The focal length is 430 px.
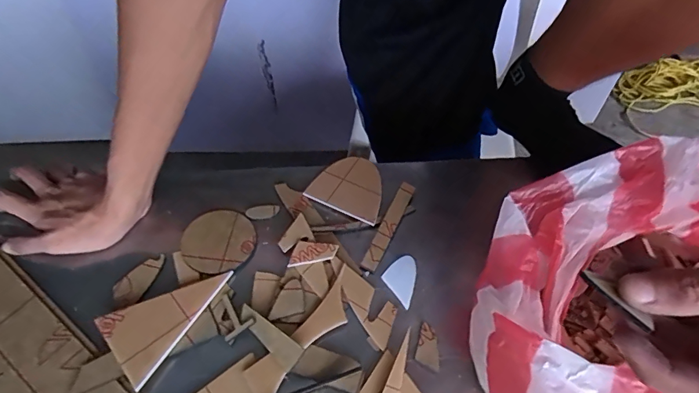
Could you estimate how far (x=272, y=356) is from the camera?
0.362 meters

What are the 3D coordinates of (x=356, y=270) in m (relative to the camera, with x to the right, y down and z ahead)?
(0.006, 0.072, 0.416)

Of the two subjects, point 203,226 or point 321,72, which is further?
point 321,72

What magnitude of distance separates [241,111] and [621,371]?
122.5 centimetres

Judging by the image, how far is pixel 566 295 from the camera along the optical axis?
341mm

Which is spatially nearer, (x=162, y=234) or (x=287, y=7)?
(x=162, y=234)

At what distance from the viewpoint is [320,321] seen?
37.8 centimetres

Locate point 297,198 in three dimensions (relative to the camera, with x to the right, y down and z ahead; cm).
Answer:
(-5.6, 0.2, 46.1)

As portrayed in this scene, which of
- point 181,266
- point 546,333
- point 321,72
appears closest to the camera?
point 546,333

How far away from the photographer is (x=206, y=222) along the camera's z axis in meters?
0.440

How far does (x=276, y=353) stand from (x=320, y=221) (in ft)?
0.454

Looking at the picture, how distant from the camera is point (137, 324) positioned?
0.371 meters

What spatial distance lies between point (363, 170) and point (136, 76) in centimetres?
24.4

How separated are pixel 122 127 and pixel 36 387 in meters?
0.220

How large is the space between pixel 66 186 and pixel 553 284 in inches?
18.24

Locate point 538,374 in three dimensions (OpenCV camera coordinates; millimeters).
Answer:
(118, 112, 269)

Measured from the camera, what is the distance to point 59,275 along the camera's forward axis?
16.17 inches

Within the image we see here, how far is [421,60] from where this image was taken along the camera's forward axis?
562mm

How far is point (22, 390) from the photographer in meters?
0.343

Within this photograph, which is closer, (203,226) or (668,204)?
(668,204)

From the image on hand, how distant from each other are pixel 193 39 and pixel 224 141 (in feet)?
3.500

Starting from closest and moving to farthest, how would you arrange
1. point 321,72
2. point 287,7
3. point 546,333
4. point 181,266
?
1. point 546,333
2. point 181,266
3. point 287,7
4. point 321,72

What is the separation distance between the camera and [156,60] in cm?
32.2
